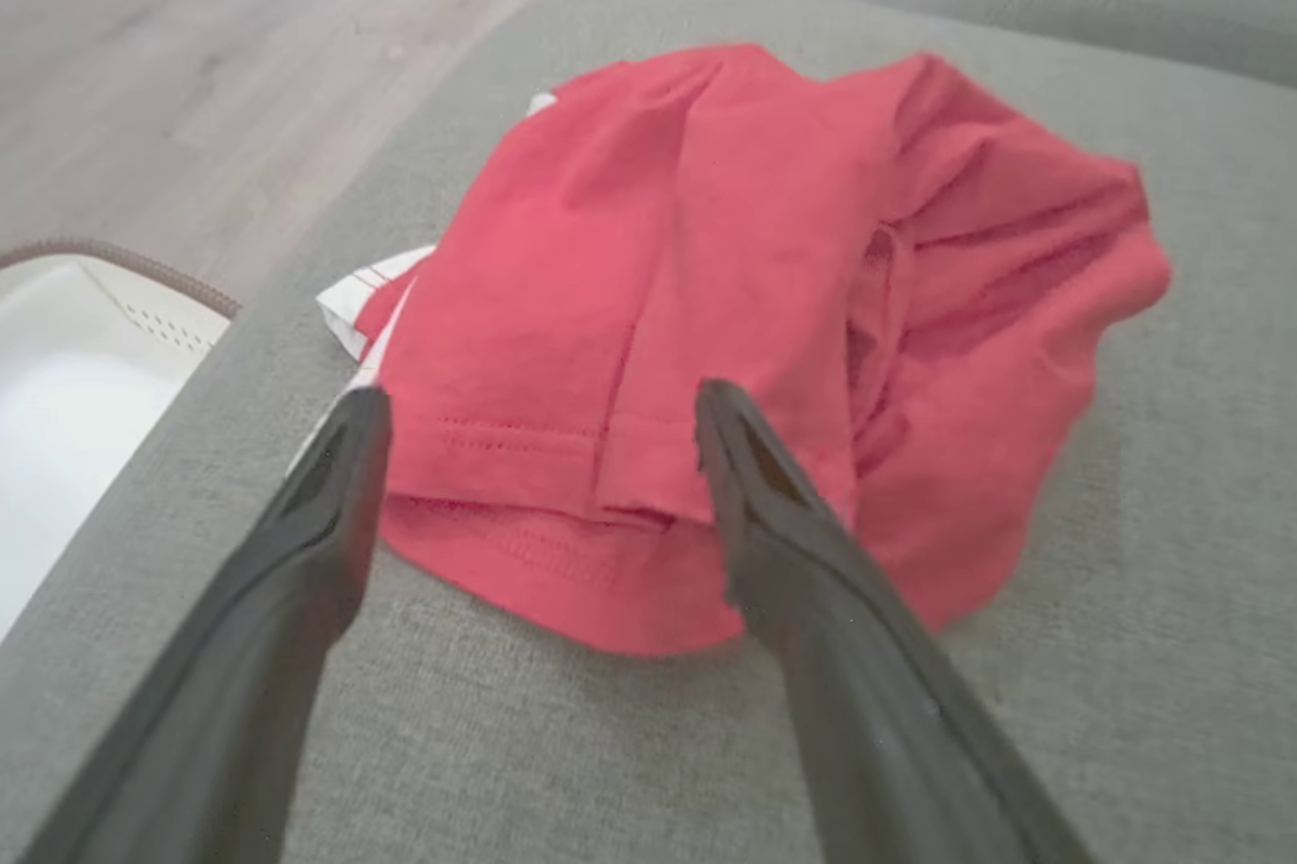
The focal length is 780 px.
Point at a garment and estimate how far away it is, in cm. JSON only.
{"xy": [845, 244], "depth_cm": 13.8}
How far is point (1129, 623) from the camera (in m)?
0.16
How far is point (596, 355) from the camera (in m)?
0.17
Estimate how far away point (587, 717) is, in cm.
15.8
